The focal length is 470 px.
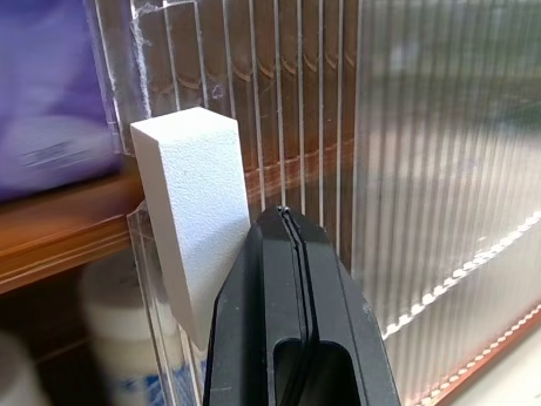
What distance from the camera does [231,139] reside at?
9.6cm

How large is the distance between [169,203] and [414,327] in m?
0.140

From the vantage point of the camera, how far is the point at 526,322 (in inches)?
9.57

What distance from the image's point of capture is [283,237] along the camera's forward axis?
0.084 meters

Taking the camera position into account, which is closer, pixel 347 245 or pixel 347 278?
pixel 347 278

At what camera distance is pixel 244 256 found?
0.081 metres

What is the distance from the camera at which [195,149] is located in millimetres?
91

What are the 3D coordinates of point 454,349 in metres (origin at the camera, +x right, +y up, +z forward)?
(0.083, -0.066, 0.214)

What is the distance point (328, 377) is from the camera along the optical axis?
0.232ft

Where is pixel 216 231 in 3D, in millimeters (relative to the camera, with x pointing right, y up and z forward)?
(-11, -6, 94)

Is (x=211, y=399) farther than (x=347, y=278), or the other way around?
(x=347, y=278)

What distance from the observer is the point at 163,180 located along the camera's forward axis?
88 mm

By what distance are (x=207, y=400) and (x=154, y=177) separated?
0.045m

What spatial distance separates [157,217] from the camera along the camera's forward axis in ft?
0.317

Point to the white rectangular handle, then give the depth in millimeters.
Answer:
(190, 211), 91 millimeters

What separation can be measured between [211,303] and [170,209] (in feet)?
0.072

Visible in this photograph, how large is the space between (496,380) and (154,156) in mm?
226

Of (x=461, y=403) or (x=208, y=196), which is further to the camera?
(x=461, y=403)
